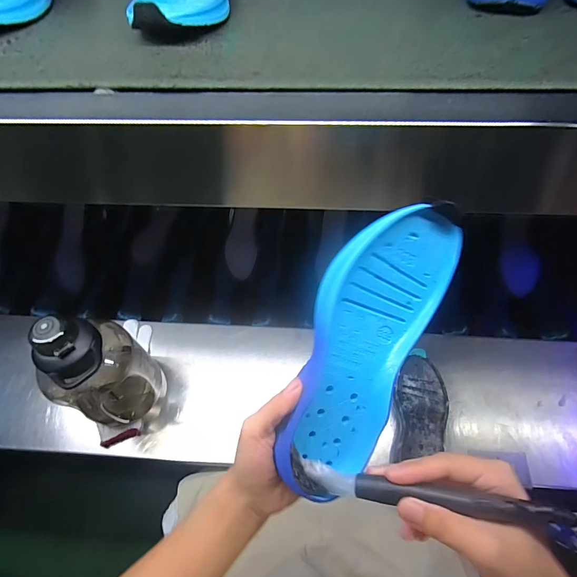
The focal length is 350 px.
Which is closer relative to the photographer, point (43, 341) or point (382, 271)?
point (382, 271)

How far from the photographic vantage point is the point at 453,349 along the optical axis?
583mm

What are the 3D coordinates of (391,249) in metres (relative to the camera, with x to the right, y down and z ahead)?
(0.077, -0.028, 0.264)

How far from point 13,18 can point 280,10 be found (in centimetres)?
29.3

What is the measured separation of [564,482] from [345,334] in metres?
0.501

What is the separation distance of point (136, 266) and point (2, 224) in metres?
0.307

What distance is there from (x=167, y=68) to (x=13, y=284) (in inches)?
26.30

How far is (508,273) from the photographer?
711 mm

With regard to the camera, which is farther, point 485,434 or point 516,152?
point 516,152

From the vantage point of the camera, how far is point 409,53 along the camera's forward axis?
1.125 feet

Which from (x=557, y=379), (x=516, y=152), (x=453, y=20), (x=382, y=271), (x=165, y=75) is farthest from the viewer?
(x=516, y=152)

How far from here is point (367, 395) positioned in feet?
0.879

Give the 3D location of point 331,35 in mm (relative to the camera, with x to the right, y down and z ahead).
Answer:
(44, -257, 370)

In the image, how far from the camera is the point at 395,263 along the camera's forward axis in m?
0.269

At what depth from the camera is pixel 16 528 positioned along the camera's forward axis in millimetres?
932

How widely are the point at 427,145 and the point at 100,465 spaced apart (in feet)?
4.011

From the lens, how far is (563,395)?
0.570m

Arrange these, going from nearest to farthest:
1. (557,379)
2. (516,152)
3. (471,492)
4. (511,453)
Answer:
(471,492), (511,453), (557,379), (516,152)

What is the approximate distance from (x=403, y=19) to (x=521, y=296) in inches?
22.04

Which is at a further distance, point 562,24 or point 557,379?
point 557,379

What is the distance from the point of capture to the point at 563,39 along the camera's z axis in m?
0.347

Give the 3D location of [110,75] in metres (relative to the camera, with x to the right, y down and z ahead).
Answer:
(-0.169, -0.200, 0.340)

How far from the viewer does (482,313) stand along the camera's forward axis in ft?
2.371
